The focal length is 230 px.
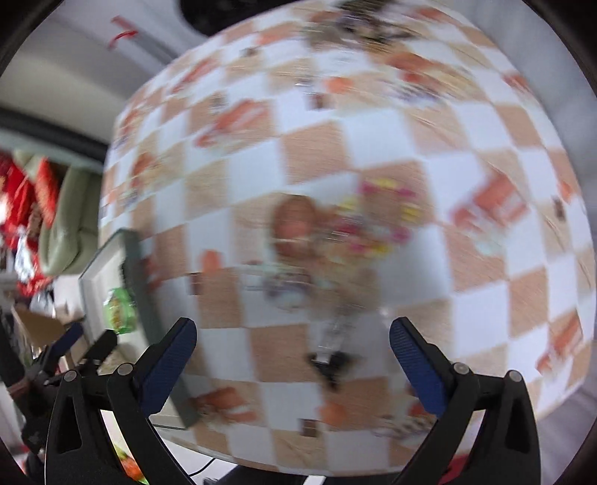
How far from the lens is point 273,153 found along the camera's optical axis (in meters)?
0.217

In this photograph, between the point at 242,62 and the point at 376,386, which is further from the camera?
the point at 242,62

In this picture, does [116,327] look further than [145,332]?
Yes

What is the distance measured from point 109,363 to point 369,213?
42.7 centimetres

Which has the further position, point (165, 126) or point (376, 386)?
point (165, 126)

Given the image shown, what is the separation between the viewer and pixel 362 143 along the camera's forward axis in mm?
189

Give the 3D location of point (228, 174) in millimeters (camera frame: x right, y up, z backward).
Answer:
(-71, 87, -234)

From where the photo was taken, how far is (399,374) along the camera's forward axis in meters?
0.166

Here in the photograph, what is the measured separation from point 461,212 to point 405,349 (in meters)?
0.142

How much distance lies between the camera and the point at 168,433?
252mm

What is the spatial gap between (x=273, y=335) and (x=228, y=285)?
2.66 inches

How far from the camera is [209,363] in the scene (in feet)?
0.755

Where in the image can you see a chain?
(330,360)

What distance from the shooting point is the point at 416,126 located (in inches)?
6.73

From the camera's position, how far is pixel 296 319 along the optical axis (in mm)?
200

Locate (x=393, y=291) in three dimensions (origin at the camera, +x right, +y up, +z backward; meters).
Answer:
(0.083, -0.030, -0.174)

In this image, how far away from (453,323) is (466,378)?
0.418 feet

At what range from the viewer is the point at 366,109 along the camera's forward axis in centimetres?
18.8
